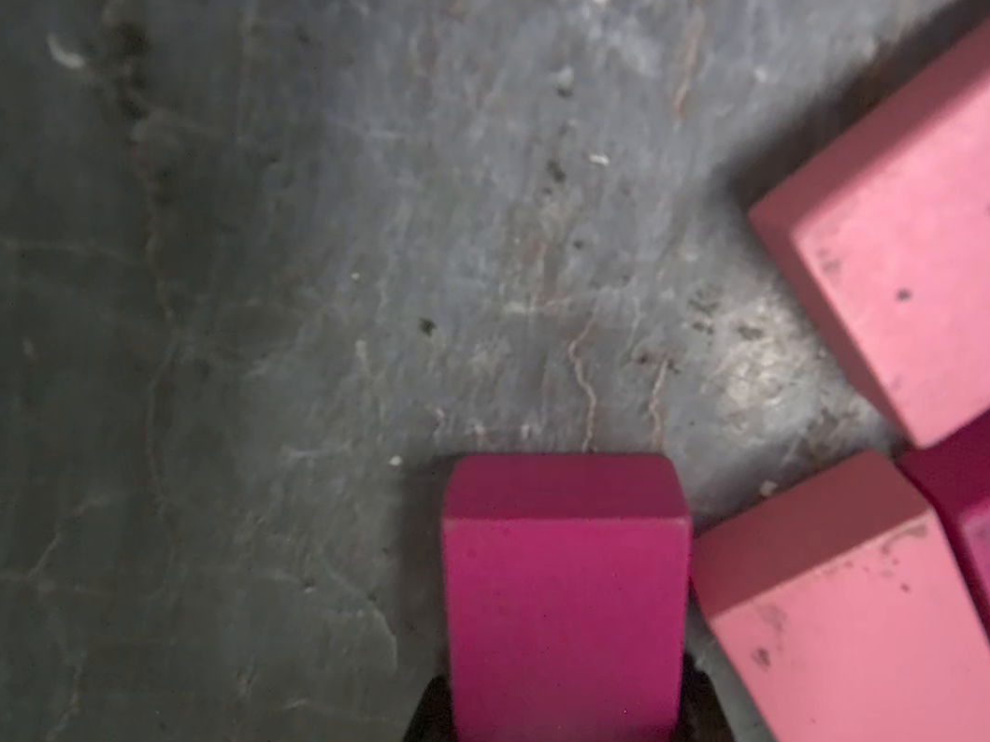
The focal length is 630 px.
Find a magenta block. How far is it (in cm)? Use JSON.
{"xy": [564, 605], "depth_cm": 7.3}
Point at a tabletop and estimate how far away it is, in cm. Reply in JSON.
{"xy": [58, 314], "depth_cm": 7.6}
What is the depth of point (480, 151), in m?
0.071
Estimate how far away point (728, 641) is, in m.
0.075
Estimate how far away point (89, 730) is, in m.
0.097
